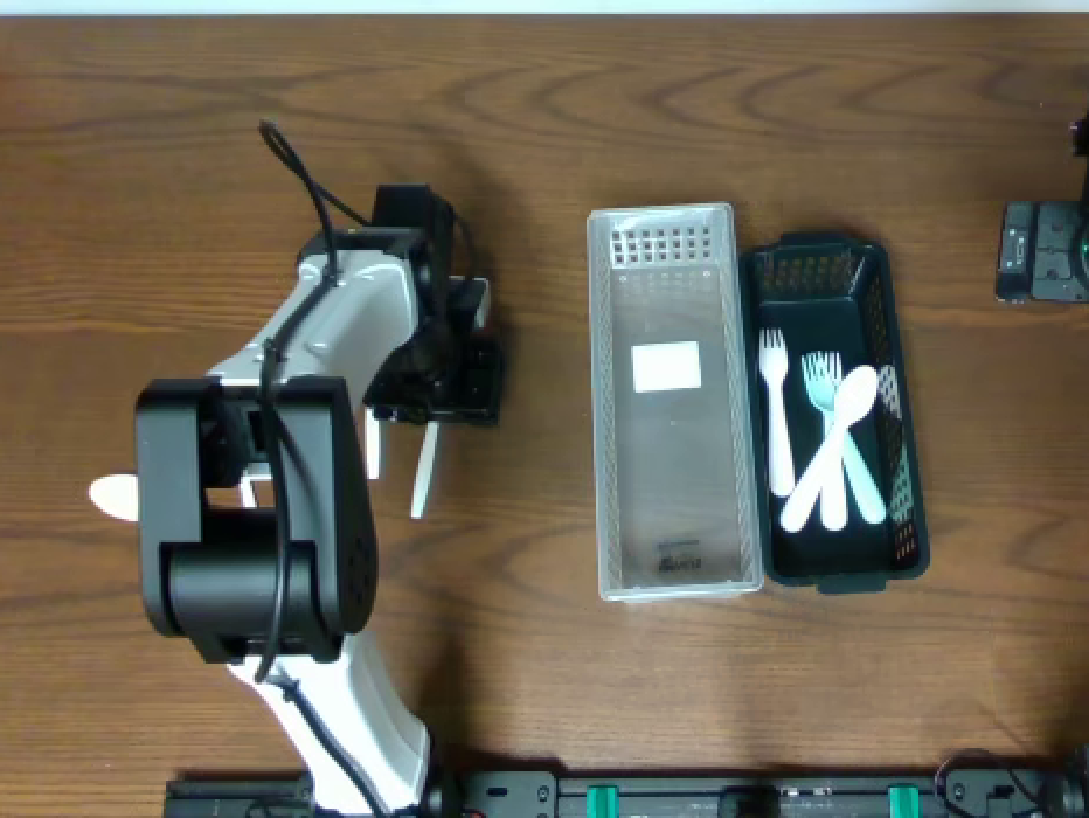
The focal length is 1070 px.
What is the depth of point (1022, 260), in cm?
72.4
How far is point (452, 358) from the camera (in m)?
0.808
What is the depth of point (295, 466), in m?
0.490
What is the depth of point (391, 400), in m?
0.845
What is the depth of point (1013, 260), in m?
0.724
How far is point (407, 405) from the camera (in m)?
0.843
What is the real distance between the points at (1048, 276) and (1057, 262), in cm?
1.1
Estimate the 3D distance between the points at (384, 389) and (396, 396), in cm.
1.2
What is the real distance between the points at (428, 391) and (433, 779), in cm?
28.3
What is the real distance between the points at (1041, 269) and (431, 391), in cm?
45.3
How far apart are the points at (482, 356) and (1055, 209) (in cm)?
44.5
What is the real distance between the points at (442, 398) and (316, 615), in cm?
35.4
